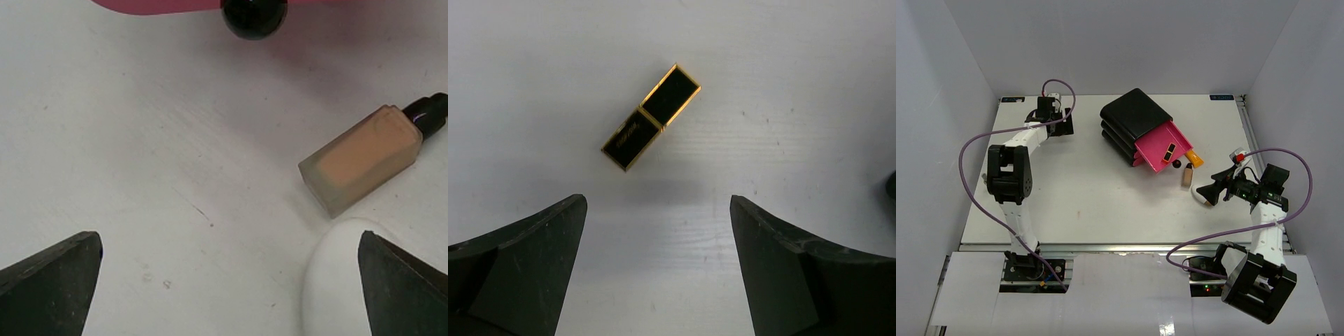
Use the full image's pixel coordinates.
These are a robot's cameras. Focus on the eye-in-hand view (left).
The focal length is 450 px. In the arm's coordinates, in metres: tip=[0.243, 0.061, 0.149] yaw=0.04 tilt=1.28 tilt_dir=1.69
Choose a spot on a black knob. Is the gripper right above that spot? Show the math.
Black knob: pixel (253, 4)
Where the gripper would land: (287, 305)
Gap right in the picture ≈ 0.006 m (as if seen from straight overhead; perspective puts the point's pixel left of the landing spot)
Gap up in the picture ≈ 0.109 m
Picture right, in the arm's axes = (cos(yaw), sin(yaw)) = (cos(0.04), sin(0.04)) = (0.999, 0.040)
Picture up, in the arm's axes = (-sin(yaw), cos(yaw)) = (-0.040, 0.999)
Move = gap right × picture right + gap up × picture up = 0.006 × (0.999, 0.040) + 0.109 × (-0.040, 0.999) = (0.002, 0.109) m
New position = tip + move = (0.243, 0.061) + (0.002, 0.109) = (0.245, 0.170) m
Length of the move = √(0.002² + 0.109²) = 0.109 m
Lined up (within 0.02 m)? 0.109 ≥ 0.02, so no
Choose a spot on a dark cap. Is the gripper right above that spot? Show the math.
Dark cap: pixel (433, 114)
Where the gripper would land: (287, 305)
Gap right in the picture ≈ 0.093 m
Gap up in the picture ≈ 0.103 m
Picture right, in the arm's axes = (cos(yaw), sin(yaw)) = (cos(0.04), sin(0.04)) = (0.999, 0.040)
Picture up, in the arm's axes = (-sin(yaw), cos(yaw)) = (-0.040, 0.999)
Move = gap right × picture right + gap up × picture up = 0.093 × (0.999, 0.040) + 0.103 × (-0.040, 0.999) = (0.089, 0.107) m
New position = tip + move = (0.243, 0.061) + (0.089, 0.107) = (0.332, 0.168) m
Length of the move = √(0.089² + 0.107²) = 0.139 m
Lined up (within 0.02 m)? 0.139 ≥ 0.02, so no
